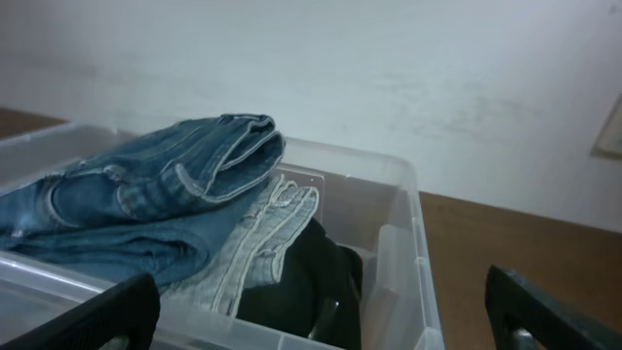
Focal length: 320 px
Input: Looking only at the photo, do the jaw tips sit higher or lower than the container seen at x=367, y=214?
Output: In the photo, the jaw tips appear lower than the container seen at x=367, y=214.
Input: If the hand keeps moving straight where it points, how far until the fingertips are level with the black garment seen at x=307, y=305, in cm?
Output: 8.9 centimetres or so.
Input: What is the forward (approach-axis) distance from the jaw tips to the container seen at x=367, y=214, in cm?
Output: 26.1 centimetres along the approach axis.
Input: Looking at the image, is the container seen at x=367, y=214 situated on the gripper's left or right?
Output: For the container seen at x=367, y=214, it's right.
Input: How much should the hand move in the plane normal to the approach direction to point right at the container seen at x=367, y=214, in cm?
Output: The alignment correction needed for the container seen at x=367, y=214 in the end effector's frame is 7.1 centimetres to the right and 13.5 centimetres down.
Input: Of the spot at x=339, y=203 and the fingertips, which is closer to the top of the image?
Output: The spot at x=339, y=203 is closer to the top edge than the fingertips.
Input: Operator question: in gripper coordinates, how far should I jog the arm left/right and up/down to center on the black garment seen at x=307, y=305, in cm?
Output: It's 0.1 centimetres to the left and 10.3 centimetres down.
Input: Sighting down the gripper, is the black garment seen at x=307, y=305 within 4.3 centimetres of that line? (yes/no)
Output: No
